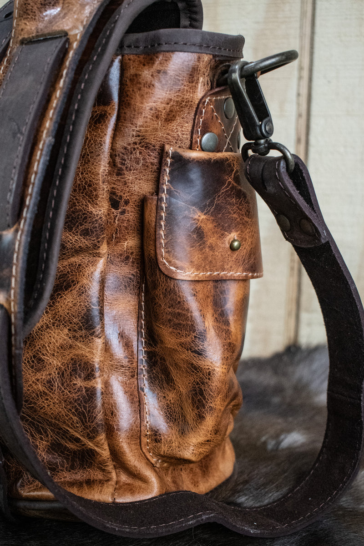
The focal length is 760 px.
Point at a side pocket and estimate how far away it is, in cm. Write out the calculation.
Pixel: (195, 303)
Endpoints: (180, 463), (208, 155)
Size in the image = sqrt((208 - 180)**2 + (463 - 155)**2) = 309 px
Physical size ~ 20.0 cm
Depth = focal length * physical size / size in the image = 760 * 20.0 / 309 = 49.2 cm
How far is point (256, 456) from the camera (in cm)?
58.1
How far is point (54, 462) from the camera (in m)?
0.488
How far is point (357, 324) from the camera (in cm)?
51.4
